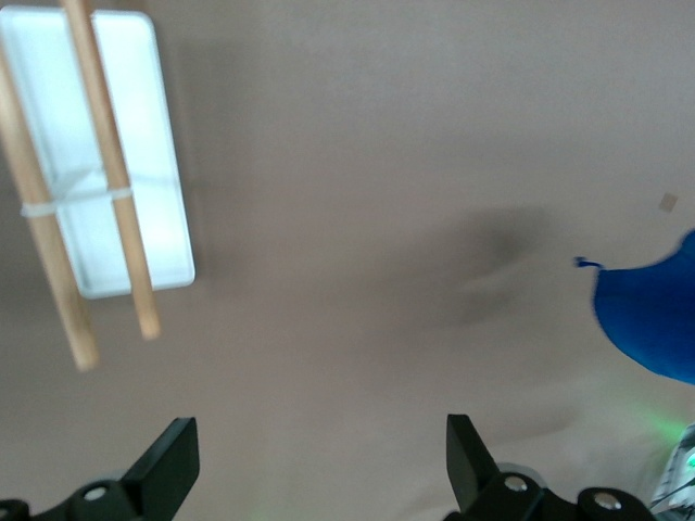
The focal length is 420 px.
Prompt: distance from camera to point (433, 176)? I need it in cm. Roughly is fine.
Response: 47 cm.

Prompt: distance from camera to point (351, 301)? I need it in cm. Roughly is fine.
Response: 50 cm.

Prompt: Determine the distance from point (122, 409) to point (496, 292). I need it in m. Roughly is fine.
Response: 0.48 m.

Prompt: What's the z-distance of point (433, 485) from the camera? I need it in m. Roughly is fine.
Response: 0.68 m.

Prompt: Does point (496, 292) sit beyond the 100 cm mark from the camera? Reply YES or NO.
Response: NO.

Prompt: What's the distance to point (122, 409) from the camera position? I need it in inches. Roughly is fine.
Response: 18 in.

